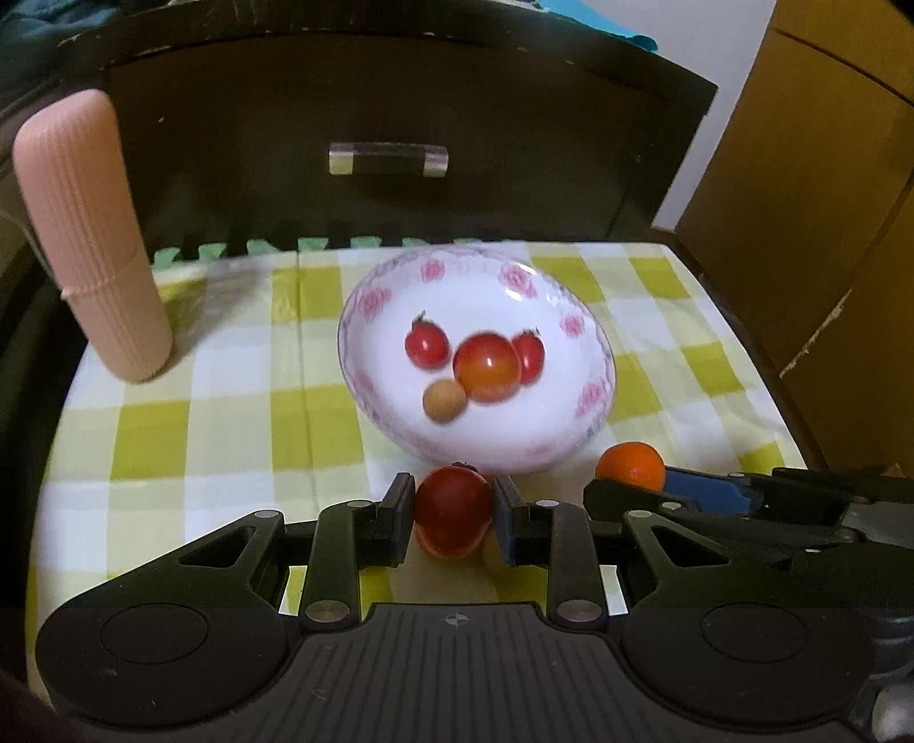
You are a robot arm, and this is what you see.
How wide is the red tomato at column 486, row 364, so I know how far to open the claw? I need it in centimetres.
3.8cm
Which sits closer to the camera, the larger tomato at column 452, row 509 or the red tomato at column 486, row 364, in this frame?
The larger tomato
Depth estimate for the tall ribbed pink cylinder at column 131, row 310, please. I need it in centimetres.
19.0cm
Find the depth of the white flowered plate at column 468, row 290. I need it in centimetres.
31.7cm
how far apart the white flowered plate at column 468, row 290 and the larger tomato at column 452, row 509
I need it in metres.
0.214m
